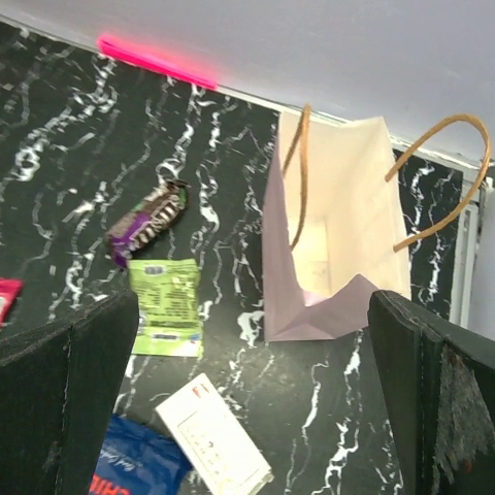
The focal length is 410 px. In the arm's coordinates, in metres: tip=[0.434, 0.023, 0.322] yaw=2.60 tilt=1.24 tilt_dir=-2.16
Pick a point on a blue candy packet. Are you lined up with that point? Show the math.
Blue candy packet: at (141, 463)
Where the gripper would land if lowered vertically: (220, 366)
Error right in the picture: about -0.070 m
Error up in the picture: about -0.091 m
Picture right, in the arm's axes = (cos(yaw), sin(yaw)) = (cos(2.60), sin(2.60)) = (-0.857, 0.516)
Picture up, in the arm's axes = (-sin(yaw), cos(yaw)) = (-0.516, -0.857)
Move = error right * picture right + error up * picture up = -0.070 * (-0.857, 0.516) + (-0.091) * (-0.516, -0.857) = (0.107, 0.042) m
New position = tip + move = (0.434, 0.023) + (0.107, 0.042) = (0.541, 0.065) m
Distance to move = sqrt(0.107^2 + 0.042^2) = 0.115 m
Lined up (within 0.02 m)? 0.115 >= 0.02, so no
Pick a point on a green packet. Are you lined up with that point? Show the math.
Green packet: at (164, 284)
Where the gripper would land if lowered vertically: (220, 366)
Error right in the picture: about -0.063 m
Error up in the picture: about 0.081 m
Picture right, in the arm's axes = (cos(yaw), sin(yaw)) = (cos(2.60), sin(2.60)) = (-0.857, 0.516)
Picture up, in the arm's axes = (-sin(yaw), cos(yaw)) = (-0.516, -0.857)
Move = error right * picture right + error up * picture up = -0.063 * (-0.857, 0.516) + 0.081 * (-0.516, -0.857) = (0.012, -0.102) m
New position = tip + move = (0.434, 0.023) + (0.012, -0.102) = (0.446, -0.079) m
Distance to move = sqrt(0.012^2 + (-0.102)^2) = 0.103 m
Lined up (within 0.02 m)? 0.103 >= 0.02, so no
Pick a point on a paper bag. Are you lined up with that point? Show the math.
Paper bag: at (335, 242)
Where the gripper would land if lowered vertically: (220, 366)
Error right in the picture: about 0.120 m
Error up in the picture: about 0.128 m
Picture right, in the arm's axes = (cos(yaw), sin(yaw)) = (cos(2.60), sin(2.60)) = (-0.857, 0.516)
Picture up, in the arm's axes = (-sin(yaw), cos(yaw)) = (-0.516, -0.857)
Move = error right * picture right + error up * picture up = 0.120 * (-0.857, 0.516) + 0.128 * (-0.516, -0.857) = (-0.169, -0.048) m
New position = tip + move = (0.434, 0.023) + (-0.169, -0.048) = (0.265, -0.025) m
Distance to move = sqrt((-0.169)^2 + (-0.048)^2) = 0.176 m
Lined up (within 0.02 m)? 0.176 >= 0.02, so no
